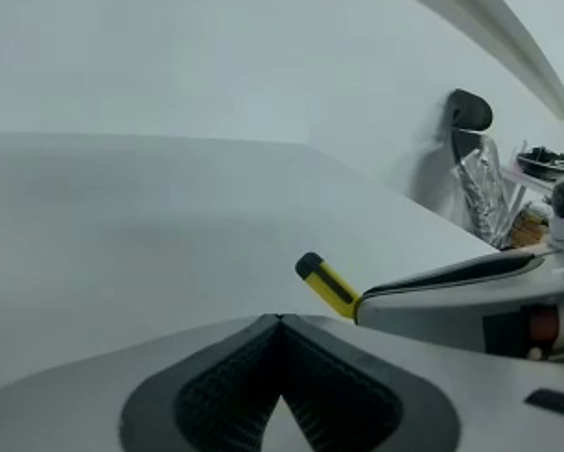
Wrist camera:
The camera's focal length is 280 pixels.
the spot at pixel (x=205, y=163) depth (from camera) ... 522 mm.
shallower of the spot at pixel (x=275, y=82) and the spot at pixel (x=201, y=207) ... The spot at pixel (x=201, y=207).
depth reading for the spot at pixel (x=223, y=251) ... 305 mm.
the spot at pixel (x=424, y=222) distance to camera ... 475 mm.
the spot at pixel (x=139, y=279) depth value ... 240 mm.
